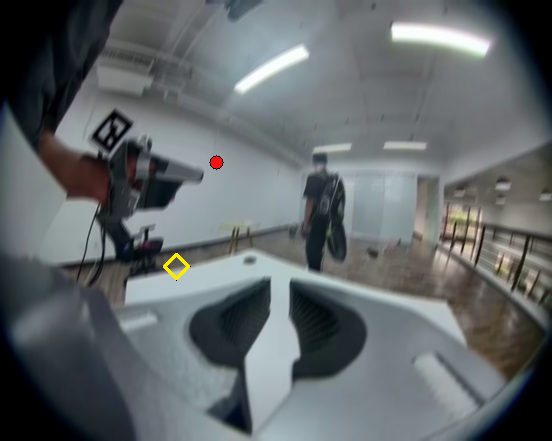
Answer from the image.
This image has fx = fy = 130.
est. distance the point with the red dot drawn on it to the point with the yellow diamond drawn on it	2.1 m
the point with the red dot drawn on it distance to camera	2.4 m
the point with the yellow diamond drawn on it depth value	1.5 m
